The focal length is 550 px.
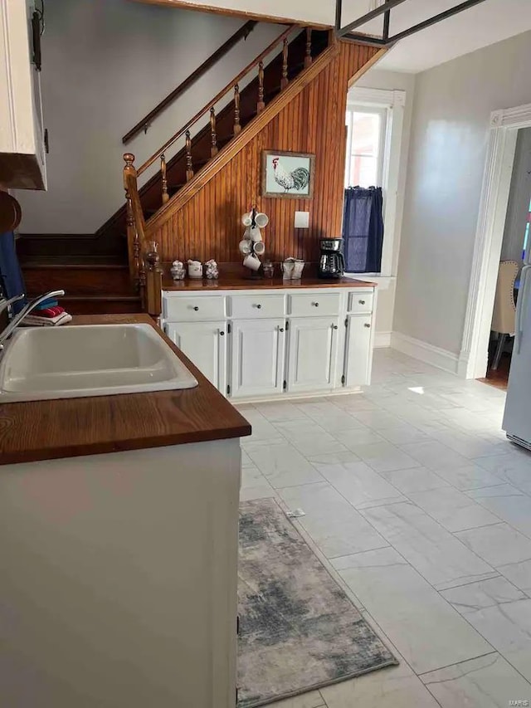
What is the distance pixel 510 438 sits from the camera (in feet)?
11.6

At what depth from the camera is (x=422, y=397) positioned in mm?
4445

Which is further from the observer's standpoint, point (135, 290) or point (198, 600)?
point (135, 290)

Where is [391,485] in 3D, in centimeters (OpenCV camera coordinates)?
(68, 72, 296)

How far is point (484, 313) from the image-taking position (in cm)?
481

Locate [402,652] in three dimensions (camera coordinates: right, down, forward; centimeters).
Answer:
(46, 100, 182)

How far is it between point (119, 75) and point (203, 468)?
4.38 m

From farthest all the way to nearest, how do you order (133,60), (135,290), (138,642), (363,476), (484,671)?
(133,60) → (135,290) → (363,476) → (484,671) → (138,642)

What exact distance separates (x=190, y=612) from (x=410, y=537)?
1.45 m

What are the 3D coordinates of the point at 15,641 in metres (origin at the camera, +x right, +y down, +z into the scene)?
(-0.54, 0.62, 1.18)

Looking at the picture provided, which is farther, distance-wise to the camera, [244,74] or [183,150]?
[183,150]

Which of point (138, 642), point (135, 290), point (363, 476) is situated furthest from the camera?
point (135, 290)

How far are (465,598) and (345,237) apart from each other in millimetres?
4007

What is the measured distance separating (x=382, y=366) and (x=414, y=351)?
53cm

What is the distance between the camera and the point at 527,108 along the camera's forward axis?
4.14 m

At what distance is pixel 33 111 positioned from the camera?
1.05m

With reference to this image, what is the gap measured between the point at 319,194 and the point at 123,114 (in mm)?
1820

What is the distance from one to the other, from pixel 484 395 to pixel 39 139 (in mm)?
4089

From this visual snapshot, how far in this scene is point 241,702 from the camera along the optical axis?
162cm

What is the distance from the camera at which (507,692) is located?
167 cm

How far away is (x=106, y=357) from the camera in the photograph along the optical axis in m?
2.09

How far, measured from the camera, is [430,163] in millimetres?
5270

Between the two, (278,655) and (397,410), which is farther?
(397,410)
